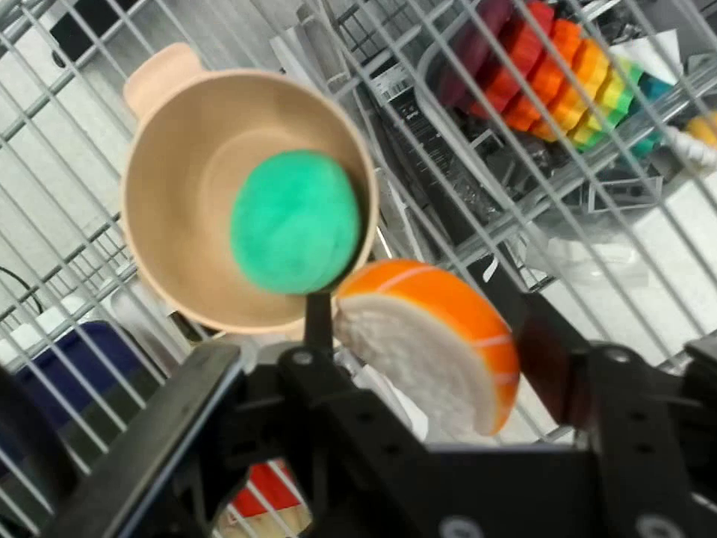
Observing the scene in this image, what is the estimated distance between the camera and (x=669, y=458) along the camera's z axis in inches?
3.41

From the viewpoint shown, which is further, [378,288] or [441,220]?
[441,220]

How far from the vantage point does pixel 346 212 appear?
0.262 meters

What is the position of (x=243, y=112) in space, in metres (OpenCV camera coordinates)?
(-0.056, -0.076, 0.265)

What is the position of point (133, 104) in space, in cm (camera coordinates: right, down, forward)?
(-10.0, -7.3, 24.0)

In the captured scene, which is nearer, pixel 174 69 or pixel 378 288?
pixel 378 288

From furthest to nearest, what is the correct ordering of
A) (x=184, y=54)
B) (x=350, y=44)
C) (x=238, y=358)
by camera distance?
(x=350, y=44) → (x=184, y=54) → (x=238, y=358)

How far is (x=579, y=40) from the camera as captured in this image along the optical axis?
65.0 centimetres

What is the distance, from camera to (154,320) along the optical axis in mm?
748

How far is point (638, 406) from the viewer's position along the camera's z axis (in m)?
0.100

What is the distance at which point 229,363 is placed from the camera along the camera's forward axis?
0.116 meters

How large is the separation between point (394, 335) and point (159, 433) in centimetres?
8.1

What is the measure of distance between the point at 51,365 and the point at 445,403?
70.6 cm

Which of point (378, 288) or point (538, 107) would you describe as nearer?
point (378, 288)

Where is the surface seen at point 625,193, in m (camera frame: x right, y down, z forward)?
(0.362, -0.102, 0.761)

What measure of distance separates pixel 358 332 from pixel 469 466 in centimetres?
7.6

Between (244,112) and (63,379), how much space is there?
1.991ft

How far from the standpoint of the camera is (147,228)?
0.257 metres

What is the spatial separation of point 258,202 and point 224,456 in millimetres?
164

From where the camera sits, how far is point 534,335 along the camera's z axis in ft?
0.508

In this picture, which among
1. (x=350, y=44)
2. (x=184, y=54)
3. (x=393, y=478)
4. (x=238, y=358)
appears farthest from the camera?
(x=350, y=44)

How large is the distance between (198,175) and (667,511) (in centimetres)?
25.0

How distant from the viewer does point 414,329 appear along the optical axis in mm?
158
